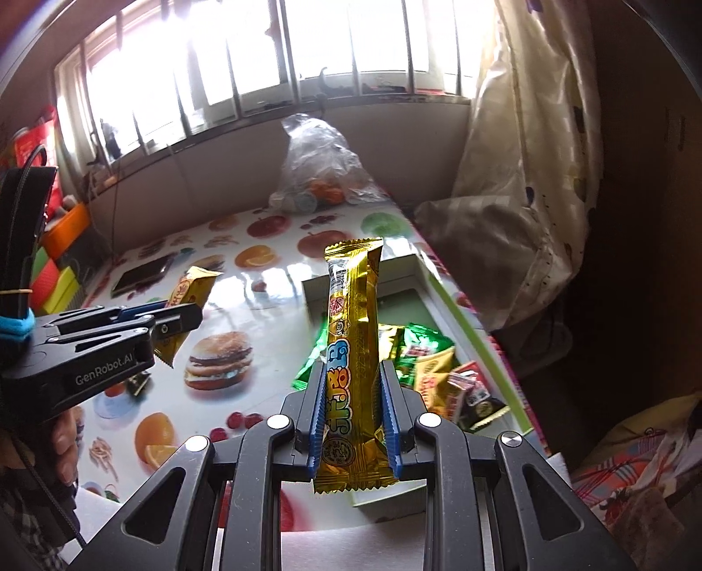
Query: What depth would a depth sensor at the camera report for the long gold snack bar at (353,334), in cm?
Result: about 11.5 centimetres
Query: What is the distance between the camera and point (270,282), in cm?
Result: about 37.8 centimetres
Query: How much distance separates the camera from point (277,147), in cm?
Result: about 54.2 centimetres
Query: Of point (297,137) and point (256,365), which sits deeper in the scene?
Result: point (297,137)
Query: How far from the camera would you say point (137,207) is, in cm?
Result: about 52.6 centimetres
